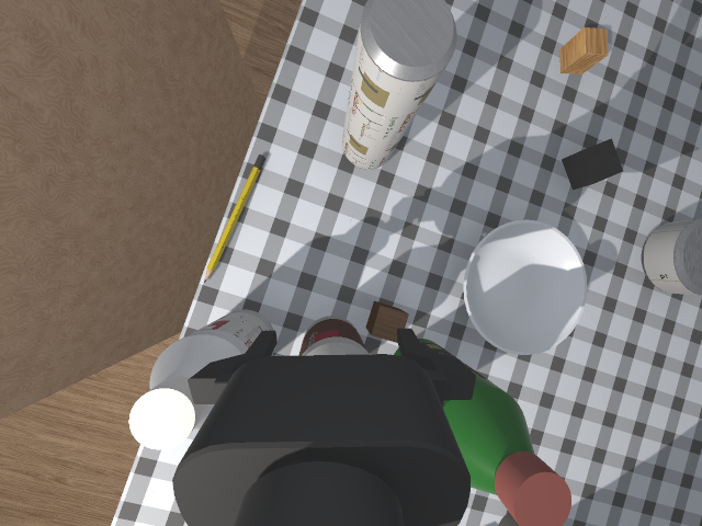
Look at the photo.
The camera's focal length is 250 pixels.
Operator: Camera distance of the pencil located at 235,216? (Unit: meters)
Robot: 0.240
Operator: Please tell me the depth of the block located at 386,321 as seen from the camera. (Unit: meters)
Robot: 0.234
Operator: How much distance lies between the block located at 386,321 and the bottle located at 177,364, point to point? (Unit: meters)
Robot: 0.161
